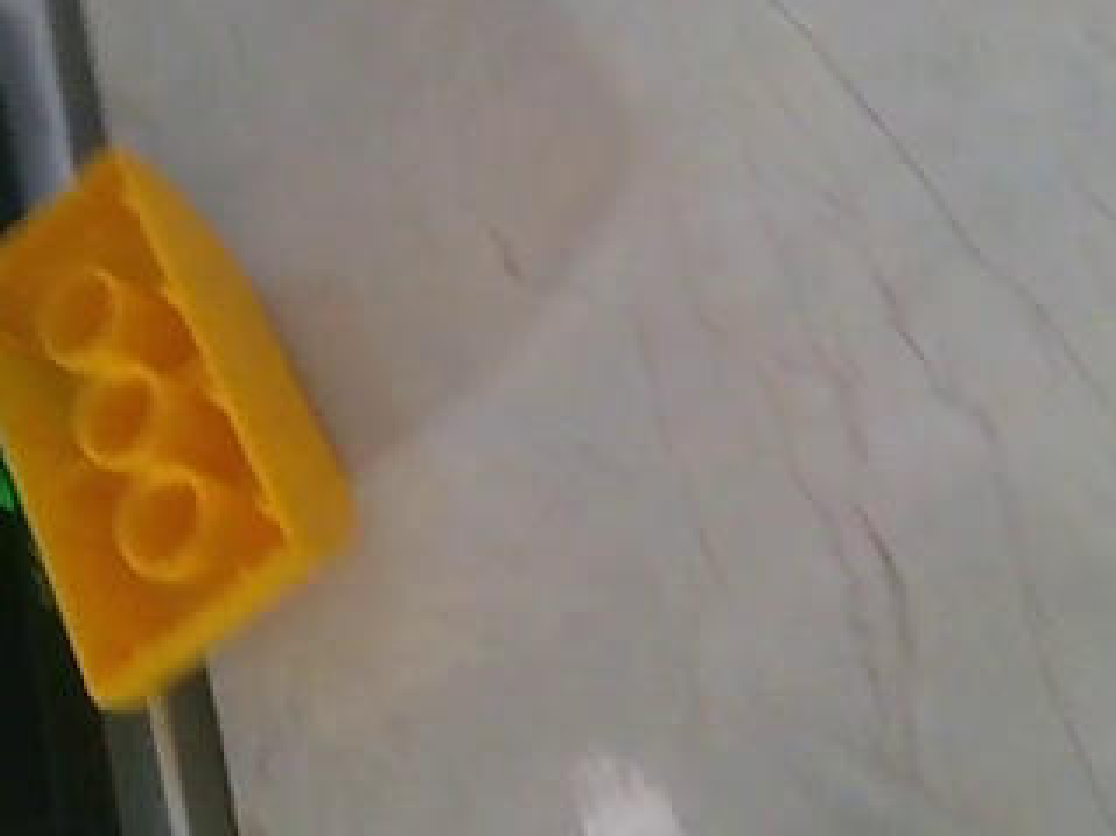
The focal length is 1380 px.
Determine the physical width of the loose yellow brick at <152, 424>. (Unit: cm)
Approximately 3.6 cm.
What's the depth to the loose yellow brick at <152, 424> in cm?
Approximately 16.1 cm.
